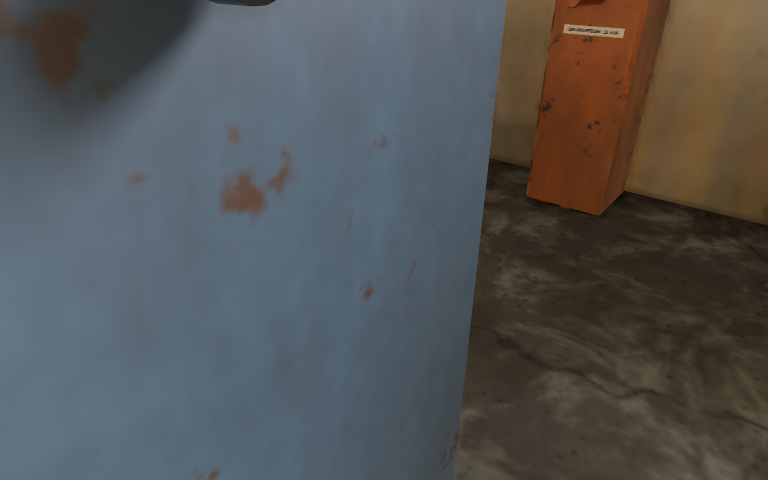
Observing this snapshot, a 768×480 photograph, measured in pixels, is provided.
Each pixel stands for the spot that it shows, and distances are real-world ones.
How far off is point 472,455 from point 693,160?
190.9cm

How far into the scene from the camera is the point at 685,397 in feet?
4.501

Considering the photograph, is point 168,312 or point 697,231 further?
point 697,231

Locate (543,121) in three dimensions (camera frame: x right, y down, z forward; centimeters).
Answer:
(72.1, -53.6, 232.7)

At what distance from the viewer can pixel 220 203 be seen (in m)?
0.221

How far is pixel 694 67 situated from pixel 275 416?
255.8 centimetres

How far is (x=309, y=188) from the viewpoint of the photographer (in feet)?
0.857

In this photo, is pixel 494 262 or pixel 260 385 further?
pixel 494 262

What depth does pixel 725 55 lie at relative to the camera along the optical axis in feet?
7.096

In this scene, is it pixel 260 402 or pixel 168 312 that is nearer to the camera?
pixel 168 312

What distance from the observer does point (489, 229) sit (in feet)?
7.315

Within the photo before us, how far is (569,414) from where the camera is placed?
1316 millimetres

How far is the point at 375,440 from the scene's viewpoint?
16.05 inches

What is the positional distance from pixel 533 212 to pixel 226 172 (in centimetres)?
230.0

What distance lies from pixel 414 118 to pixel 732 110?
2.460 metres

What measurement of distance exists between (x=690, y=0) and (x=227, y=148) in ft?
8.429

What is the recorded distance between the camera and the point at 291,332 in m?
0.285

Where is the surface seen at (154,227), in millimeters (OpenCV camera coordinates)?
(-89, -5, 200)

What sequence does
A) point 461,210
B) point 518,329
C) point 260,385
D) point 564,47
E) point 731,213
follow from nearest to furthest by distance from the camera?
1. point 260,385
2. point 461,210
3. point 518,329
4. point 564,47
5. point 731,213

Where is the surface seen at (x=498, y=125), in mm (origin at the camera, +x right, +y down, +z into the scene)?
(653, -653, 2936)

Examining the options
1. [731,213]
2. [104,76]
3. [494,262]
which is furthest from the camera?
[731,213]

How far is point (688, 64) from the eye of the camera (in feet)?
7.403

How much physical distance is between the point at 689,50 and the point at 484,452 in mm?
1997
